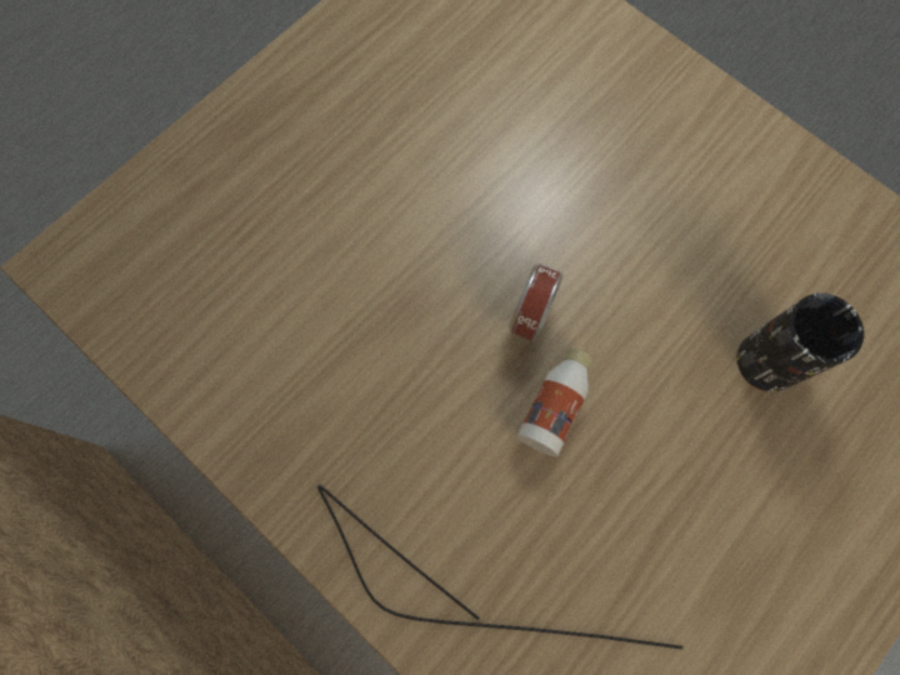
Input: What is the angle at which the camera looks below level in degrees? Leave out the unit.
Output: 73
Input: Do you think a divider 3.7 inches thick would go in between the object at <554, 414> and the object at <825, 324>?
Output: Yes.
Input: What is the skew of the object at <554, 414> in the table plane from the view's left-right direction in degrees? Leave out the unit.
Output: 62
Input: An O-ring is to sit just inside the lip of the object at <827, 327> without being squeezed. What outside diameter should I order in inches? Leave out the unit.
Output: 2.6
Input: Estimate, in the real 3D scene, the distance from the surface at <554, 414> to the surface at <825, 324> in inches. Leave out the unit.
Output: 12.0
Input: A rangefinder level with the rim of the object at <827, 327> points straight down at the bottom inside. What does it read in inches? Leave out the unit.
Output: 5.0
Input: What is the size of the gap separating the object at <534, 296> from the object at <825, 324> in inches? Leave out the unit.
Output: 8.8
